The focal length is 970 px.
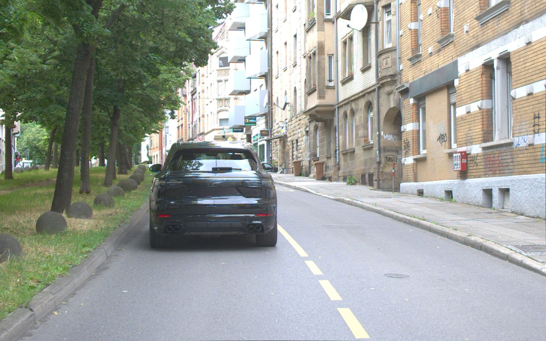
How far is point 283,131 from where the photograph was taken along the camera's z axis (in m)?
68.4

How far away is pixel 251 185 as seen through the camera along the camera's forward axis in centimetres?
1406

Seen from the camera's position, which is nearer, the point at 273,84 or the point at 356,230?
the point at 356,230

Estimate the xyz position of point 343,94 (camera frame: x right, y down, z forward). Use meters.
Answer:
(3.38, -3.35, 45.44)

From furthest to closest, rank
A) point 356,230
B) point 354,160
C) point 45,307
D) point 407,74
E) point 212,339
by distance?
1. point 354,160
2. point 407,74
3. point 356,230
4. point 45,307
5. point 212,339

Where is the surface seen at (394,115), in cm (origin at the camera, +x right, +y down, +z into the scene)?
(450, -187, 3573)

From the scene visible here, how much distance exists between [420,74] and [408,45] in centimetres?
199

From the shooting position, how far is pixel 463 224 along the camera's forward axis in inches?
749

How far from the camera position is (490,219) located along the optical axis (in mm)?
20469

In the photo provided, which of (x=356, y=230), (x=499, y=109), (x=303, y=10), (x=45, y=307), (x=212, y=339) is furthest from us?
(x=303, y=10)

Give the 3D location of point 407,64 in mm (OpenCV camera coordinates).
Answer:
(4634, -3456, 33074)

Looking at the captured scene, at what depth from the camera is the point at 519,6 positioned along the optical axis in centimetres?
2194

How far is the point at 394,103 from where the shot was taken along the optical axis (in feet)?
117

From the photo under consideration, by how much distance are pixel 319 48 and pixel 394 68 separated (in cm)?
1332

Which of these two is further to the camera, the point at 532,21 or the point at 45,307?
the point at 532,21

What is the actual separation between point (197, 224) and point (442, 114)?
657 inches

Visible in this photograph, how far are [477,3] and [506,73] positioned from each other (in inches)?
119

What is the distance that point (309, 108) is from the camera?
57418 millimetres

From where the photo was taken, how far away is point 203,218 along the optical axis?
1394 cm

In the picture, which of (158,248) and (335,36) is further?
(335,36)

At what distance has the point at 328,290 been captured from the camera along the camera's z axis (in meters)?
10.9

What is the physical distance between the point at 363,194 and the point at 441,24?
716 cm

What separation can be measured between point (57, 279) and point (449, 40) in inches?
756
